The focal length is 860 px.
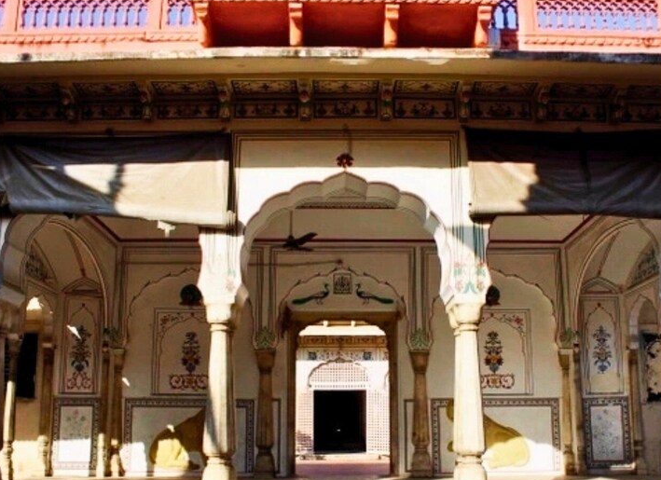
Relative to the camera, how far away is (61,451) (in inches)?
478

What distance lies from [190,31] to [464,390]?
177 inches

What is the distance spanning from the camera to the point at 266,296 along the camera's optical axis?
1222 centimetres

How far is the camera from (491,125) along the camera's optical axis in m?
8.53

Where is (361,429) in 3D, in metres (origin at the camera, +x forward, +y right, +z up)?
(23.46, 0.84, -5.18)

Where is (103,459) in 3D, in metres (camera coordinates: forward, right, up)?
(11.86, -3.15, -3.04)

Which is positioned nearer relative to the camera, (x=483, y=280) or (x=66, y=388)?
(x=483, y=280)

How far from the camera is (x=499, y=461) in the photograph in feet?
39.6

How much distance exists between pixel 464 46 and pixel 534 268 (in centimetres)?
467

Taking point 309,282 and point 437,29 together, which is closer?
point 437,29

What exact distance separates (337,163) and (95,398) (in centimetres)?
601

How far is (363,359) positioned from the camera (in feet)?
70.3

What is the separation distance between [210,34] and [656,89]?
4.48 metres

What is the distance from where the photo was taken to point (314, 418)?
77.1 ft

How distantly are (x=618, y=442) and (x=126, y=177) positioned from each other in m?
7.96

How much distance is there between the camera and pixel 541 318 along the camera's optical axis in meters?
12.5

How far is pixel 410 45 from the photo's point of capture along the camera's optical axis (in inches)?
351

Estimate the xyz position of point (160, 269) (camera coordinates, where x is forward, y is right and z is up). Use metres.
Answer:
(12.51, -2.48, -0.44)

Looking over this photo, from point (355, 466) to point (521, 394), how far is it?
519 cm

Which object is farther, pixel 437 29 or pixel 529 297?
pixel 529 297

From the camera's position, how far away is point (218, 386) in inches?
307
